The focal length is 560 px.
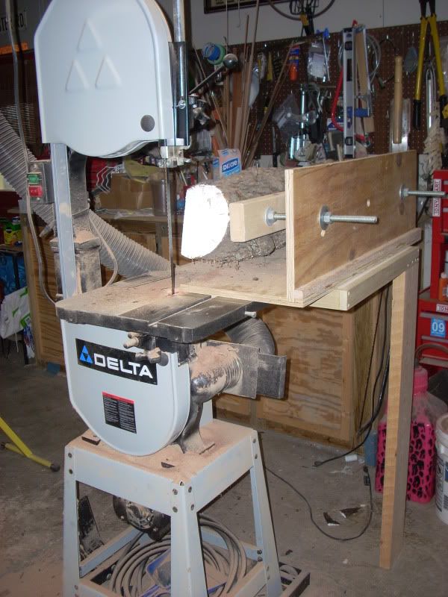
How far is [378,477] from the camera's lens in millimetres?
2119

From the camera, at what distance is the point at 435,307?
2311mm

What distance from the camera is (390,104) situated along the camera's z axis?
2.51 meters

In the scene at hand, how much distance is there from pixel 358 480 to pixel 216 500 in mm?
572

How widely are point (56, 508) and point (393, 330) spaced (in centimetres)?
143

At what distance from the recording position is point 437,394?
87.1 inches

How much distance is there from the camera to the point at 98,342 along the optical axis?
116 cm

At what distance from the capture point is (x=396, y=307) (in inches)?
60.9

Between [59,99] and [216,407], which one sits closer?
[59,99]

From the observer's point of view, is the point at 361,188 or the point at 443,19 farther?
the point at 443,19

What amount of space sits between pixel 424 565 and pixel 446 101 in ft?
5.83

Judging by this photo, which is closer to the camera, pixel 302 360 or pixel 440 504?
pixel 440 504

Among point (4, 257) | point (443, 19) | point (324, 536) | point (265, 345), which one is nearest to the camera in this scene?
point (265, 345)

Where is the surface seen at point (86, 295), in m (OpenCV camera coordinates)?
(-0.31, -0.01, 1.25)

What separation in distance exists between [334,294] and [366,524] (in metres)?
1.22

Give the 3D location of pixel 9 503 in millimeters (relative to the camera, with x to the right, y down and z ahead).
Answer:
(-827, 790, 2146)

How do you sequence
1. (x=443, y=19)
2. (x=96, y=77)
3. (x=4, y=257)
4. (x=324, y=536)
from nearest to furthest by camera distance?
(x=96, y=77)
(x=324, y=536)
(x=443, y=19)
(x=4, y=257)

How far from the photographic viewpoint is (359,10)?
102 inches

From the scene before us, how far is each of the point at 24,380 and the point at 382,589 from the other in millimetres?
2326

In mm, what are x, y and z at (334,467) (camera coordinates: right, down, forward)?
(461, 702, 2314)

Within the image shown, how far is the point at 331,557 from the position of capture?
5.98 feet

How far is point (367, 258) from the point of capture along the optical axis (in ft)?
4.22

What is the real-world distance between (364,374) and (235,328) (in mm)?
1164
